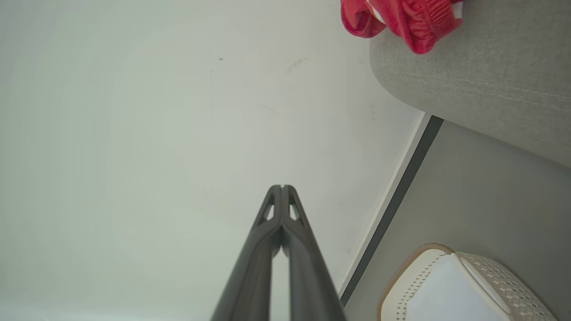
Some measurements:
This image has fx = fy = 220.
* **pixel [49, 103]/pixel [523, 198] closer to camera:** pixel [523, 198]
* **foreground pick, pixel [319, 137] vs pixel [88, 255]:** pixel [319, 137]
* **pixel [515, 116] camera distance:** 0.164 metres
* **3D dist pixel [446, 65] to pixel [523, 198]:** 0.370 metres
* **pixel [105, 202] depth estimate:** 0.619 metres
* **depth reading for pixel [446, 65]:** 0.208 metres
